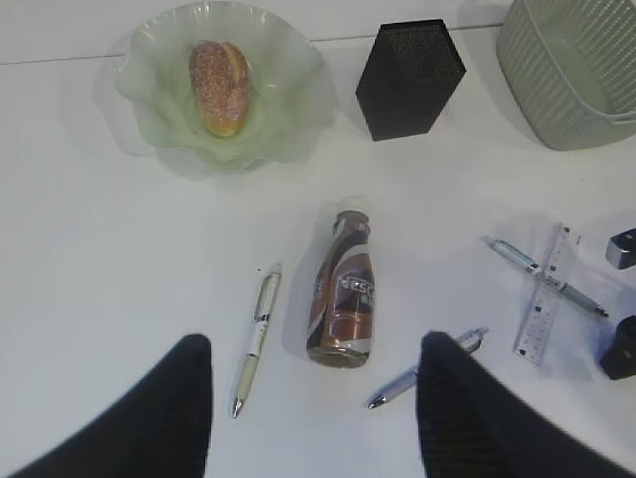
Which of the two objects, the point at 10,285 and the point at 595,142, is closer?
the point at 10,285

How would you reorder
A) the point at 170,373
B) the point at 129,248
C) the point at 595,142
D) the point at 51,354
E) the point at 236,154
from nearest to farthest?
the point at 170,373 < the point at 51,354 < the point at 129,248 < the point at 236,154 < the point at 595,142

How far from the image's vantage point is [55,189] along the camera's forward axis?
546mm

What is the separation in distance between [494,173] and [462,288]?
0.154 metres

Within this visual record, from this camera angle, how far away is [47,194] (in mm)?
542

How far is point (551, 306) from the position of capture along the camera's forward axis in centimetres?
59.3

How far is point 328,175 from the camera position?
612 mm

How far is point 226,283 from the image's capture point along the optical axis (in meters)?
0.539

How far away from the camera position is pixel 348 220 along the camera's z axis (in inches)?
21.54

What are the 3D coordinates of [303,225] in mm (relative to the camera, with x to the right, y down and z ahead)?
(-15, -14, 581)

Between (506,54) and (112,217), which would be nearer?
(112,217)

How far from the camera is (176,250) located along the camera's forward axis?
1.783ft

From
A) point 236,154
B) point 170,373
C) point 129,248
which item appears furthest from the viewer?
point 236,154

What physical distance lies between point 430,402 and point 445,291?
1.584ft

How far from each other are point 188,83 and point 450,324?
378 mm

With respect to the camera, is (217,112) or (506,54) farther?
(506,54)

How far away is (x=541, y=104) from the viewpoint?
0.660m

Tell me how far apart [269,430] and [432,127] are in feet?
1.274

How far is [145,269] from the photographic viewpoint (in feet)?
1.738

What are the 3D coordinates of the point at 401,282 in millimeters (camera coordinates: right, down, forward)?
(85, 44, 575)

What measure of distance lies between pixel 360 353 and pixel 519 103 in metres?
0.406

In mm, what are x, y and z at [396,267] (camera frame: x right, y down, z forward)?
(81, 29, 581)

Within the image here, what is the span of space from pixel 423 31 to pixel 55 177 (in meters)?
0.402
